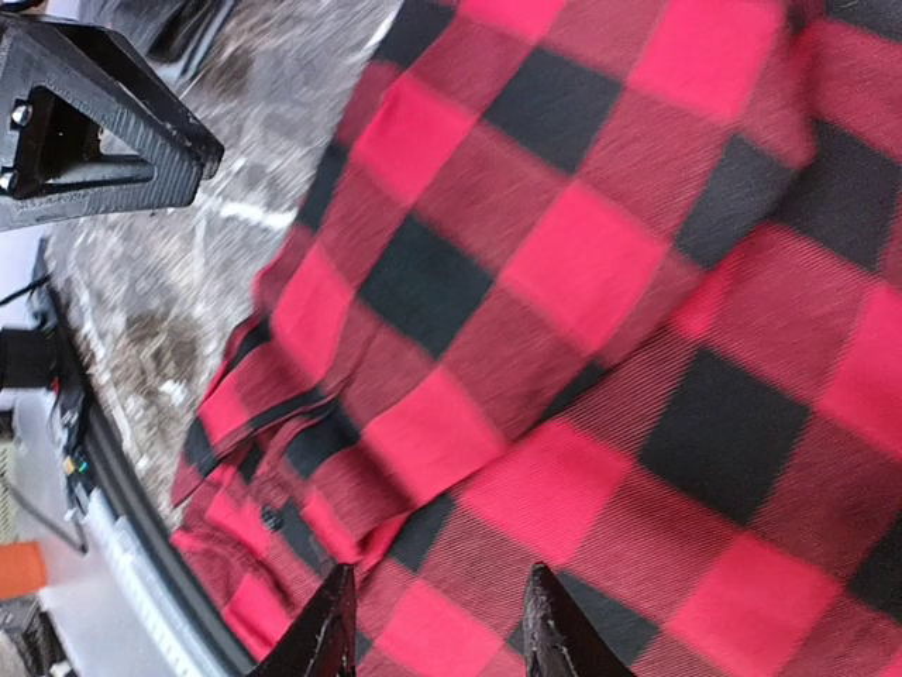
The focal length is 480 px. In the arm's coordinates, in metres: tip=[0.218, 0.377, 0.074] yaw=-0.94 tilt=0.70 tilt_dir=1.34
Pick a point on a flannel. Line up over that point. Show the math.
Flannel: at (574, 323)
Spot straight below the gripper: (527, 515)
Offset right in the picture: about 0.014 m
Offset up in the picture: about 0.059 m
Picture right, in the arm's axes = (cos(yaw), sin(yaw)) = (cos(-0.94), sin(-0.94)) = (0.590, -0.808)
Picture up, in the arm's axes = (-sin(yaw), cos(yaw)) = (0.808, 0.590)
Move = offset right * picture right + offset up * picture up = 0.014 * (0.590, -0.808) + 0.059 * (0.808, 0.590) = (0.056, 0.023) m
New position = tip + move = (0.218, 0.377) + (0.056, 0.023) = (0.274, 0.400) m
Length of the move = sqrt(0.056^2 + 0.023^2) = 0.061 m
Lined up before moving (within 0.02 m)? 0.061 >= 0.02, so no
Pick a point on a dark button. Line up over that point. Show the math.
Dark button: at (271, 515)
Spot straight below the gripper: (527, 515)
Offset right in the picture: about -0.117 m
Offset up in the picture: about -0.020 m
Picture right, in the arm's axes = (cos(yaw), sin(yaw)) = (cos(-0.94), sin(-0.94)) = (0.590, -0.808)
Picture up, in the arm's axes = (-sin(yaw), cos(yaw)) = (0.808, 0.590)
Move = offset right * picture right + offset up * picture up = -0.117 * (0.590, -0.808) + (-0.020) * (0.808, 0.590) = (-0.085, 0.083) m
New position = tip + move = (0.218, 0.377) + (-0.085, 0.083) = (0.133, 0.460) m
Length of the move = sqrt((-0.085)^2 + 0.083^2) = 0.119 m
Lined up before moving (within 0.02 m)? 0.119 >= 0.02, so no
